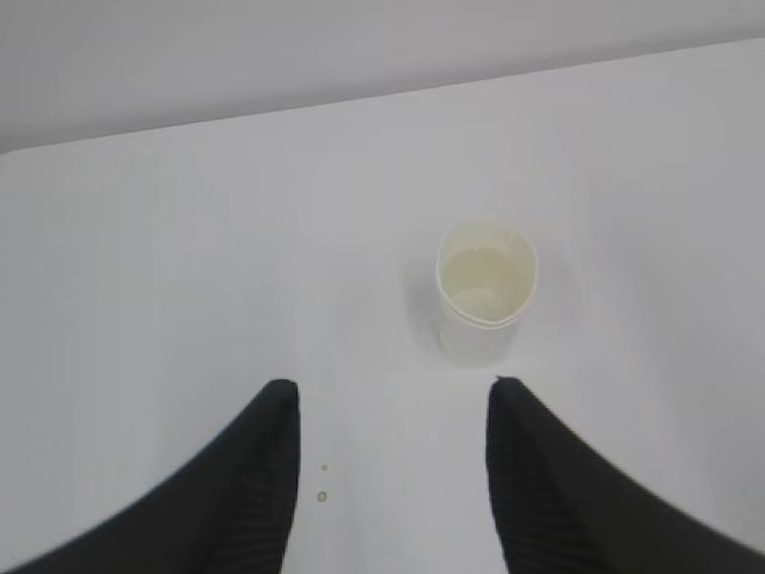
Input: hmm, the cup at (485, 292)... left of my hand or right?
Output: right
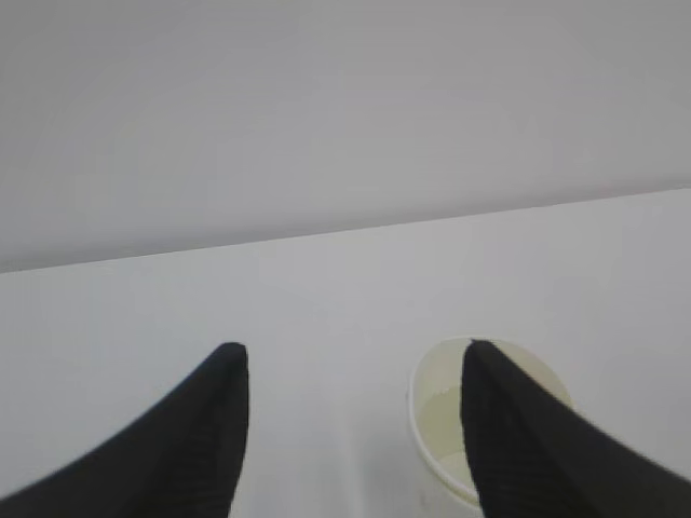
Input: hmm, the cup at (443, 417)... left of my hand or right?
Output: right
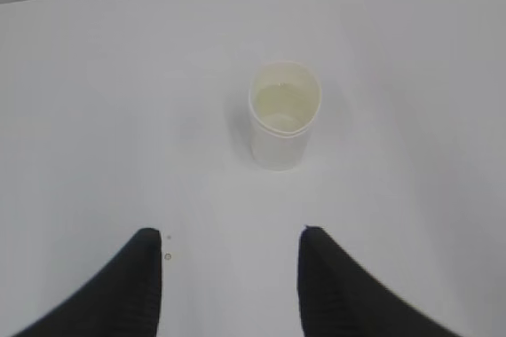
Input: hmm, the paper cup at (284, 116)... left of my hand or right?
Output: right
